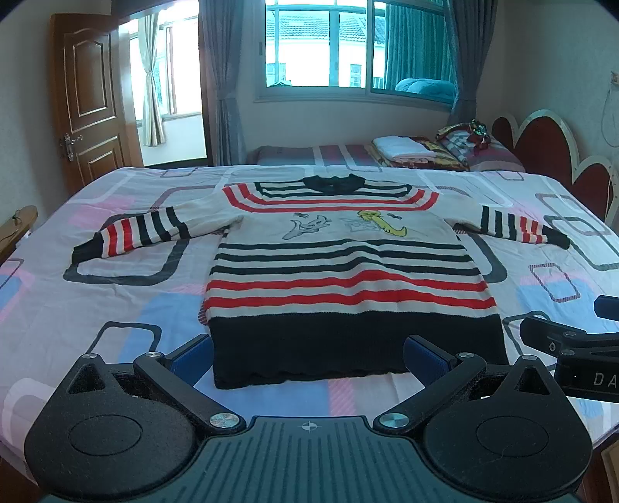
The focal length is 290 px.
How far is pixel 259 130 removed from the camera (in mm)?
2006

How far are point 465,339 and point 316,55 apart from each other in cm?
228.1

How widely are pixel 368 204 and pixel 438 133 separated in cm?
182.0

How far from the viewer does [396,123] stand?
2.06 m

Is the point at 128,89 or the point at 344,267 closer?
the point at 344,267

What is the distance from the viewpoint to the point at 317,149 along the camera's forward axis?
2.03m

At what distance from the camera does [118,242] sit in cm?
47.1

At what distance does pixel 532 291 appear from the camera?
39.4 cm

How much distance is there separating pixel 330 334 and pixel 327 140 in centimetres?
209.1

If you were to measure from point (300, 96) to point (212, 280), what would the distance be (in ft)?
6.58

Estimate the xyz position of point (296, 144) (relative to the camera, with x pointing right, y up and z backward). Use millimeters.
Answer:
(-117, 967, -2112)

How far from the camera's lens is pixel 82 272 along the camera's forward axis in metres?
0.40

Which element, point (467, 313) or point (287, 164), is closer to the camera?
point (467, 313)

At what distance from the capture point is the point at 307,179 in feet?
2.32

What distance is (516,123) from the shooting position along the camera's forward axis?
1.64 meters

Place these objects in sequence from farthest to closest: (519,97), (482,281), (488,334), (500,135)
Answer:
(500,135)
(519,97)
(482,281)
(488,334)

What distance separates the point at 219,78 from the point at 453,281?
6.563 ft

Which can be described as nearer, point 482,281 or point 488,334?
point 488,334

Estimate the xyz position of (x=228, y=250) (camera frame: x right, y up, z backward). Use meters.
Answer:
(-0.139, 0.029, -0.465)

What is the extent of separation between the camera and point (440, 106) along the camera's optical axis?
1.98 metres

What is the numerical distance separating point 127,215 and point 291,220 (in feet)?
1.26

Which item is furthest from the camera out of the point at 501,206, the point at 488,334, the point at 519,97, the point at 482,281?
the point at 519,97

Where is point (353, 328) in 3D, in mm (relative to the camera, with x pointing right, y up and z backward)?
(51, -72, -341)
